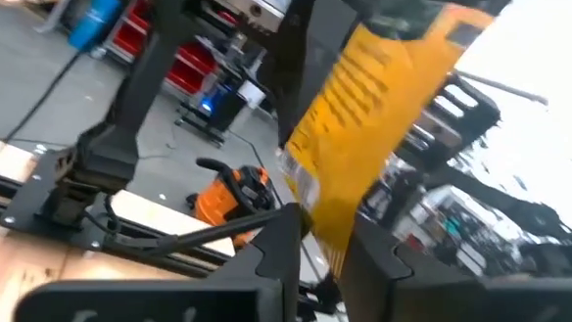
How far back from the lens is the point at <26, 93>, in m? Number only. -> 2.26
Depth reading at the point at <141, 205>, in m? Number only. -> 0.66
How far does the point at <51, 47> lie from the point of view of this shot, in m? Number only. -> 3.16
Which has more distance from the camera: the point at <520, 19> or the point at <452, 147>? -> point at <520, 19>
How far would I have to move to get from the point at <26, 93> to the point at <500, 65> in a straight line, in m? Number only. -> 3.94
